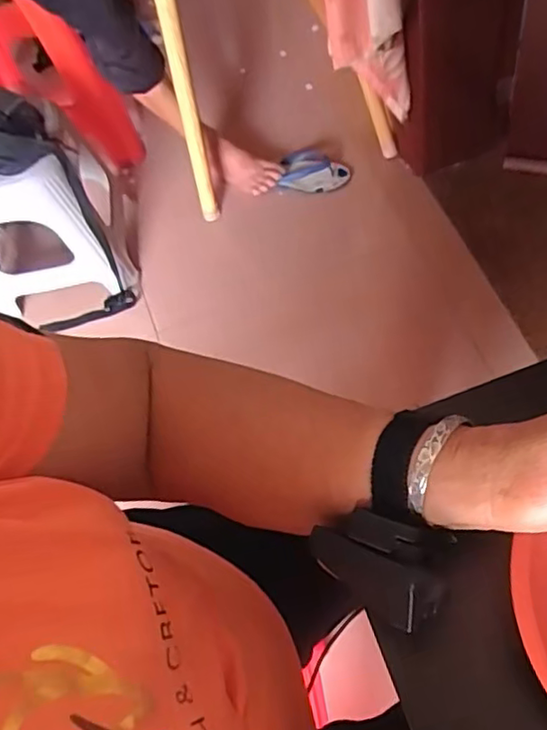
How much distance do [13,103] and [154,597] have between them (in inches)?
47.71

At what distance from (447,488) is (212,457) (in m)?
0.130

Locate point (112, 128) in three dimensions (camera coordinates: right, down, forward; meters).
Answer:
(-0.334, -0.520, 1.596)

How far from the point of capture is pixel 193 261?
1.618 m

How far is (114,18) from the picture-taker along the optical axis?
1279 mm

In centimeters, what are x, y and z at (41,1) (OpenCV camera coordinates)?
(-38.2, -62.9, 129.9)

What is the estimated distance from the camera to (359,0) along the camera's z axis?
3.883 ft

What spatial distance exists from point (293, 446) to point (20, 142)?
109.0 centimetres

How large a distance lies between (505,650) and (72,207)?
3.913 feet

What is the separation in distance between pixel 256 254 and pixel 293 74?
519 millimetres

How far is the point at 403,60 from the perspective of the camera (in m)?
1.265

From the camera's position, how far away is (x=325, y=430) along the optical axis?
30.5 centimetres

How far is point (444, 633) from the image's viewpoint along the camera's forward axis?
349 millimetres

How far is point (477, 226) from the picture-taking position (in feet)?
4.822

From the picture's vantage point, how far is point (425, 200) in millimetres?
1471

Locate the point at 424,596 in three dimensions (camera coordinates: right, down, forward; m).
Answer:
(0.069, 0.104, 0.248)

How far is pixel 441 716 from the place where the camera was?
329 mm

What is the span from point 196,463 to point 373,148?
1448mm
